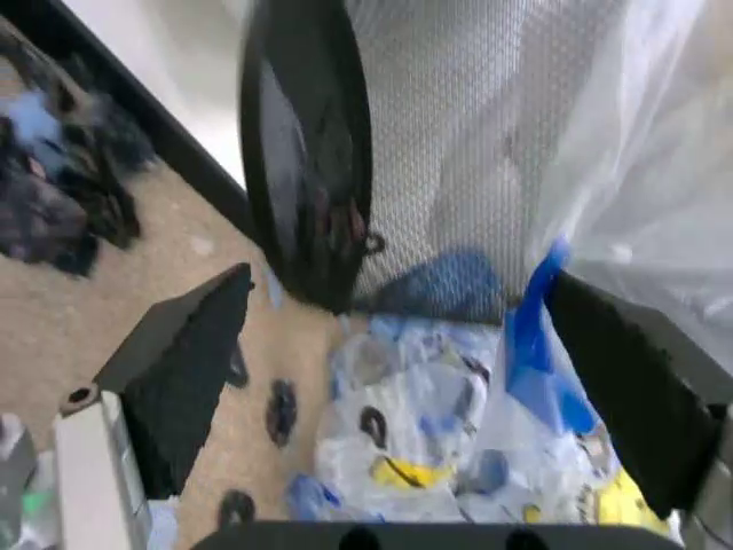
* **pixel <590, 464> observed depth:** 0.753 meters.
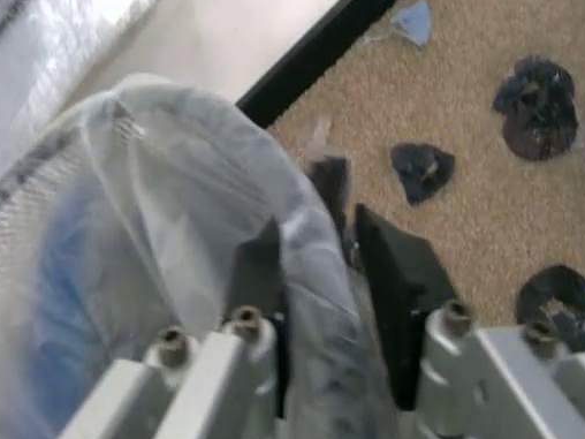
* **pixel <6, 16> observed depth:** 0.261 meters.
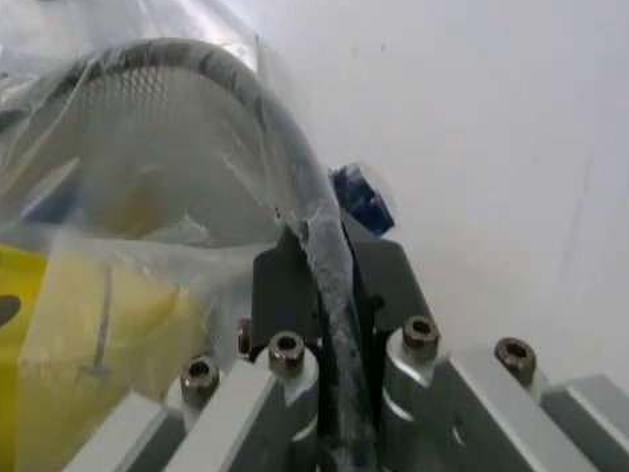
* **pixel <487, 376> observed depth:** 0.076 meters.
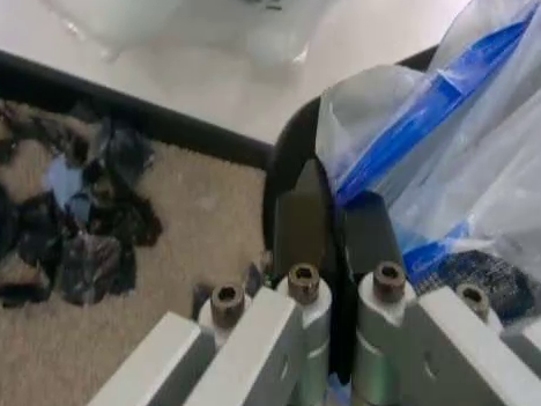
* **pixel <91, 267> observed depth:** 0.413 meters.
